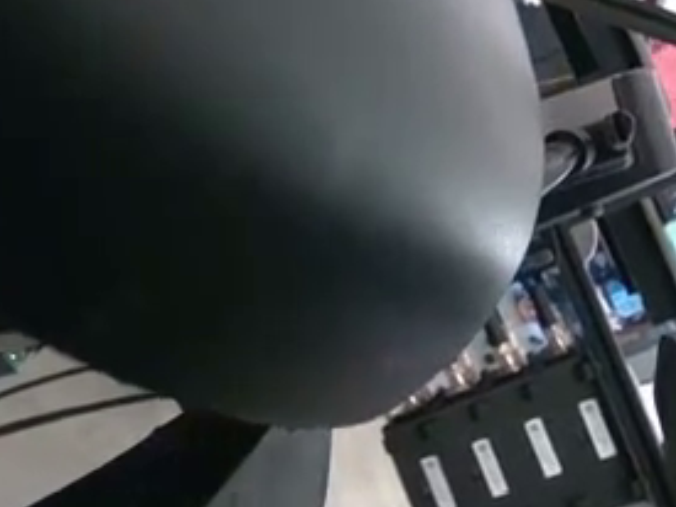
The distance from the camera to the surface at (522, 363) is 24.4 inches.
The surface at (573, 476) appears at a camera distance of 23.6 inches.
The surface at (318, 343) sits 2.7 inches from the camera.
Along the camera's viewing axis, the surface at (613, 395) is 23.3 inches out.
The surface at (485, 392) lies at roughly 24.4 inches from the camera.
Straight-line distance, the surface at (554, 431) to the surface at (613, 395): 2.1 inches.
